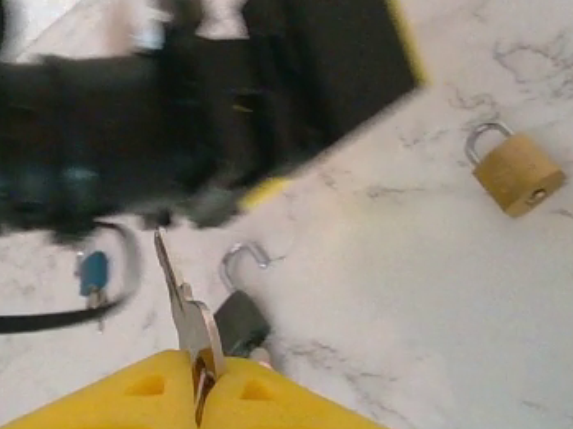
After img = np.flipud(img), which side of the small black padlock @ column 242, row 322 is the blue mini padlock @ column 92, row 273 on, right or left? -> Left
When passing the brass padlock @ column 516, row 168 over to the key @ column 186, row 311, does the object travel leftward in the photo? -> Yes
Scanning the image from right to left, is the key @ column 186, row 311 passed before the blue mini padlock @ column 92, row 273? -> Yes
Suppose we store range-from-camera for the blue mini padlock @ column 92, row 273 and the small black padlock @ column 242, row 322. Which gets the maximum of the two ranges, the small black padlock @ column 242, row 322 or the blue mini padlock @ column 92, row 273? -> The blue mini padlock
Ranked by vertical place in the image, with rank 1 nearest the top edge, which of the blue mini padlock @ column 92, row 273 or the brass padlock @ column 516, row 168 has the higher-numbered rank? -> The blue mini padlock
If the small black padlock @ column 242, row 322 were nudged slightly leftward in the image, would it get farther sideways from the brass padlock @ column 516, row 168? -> Yes
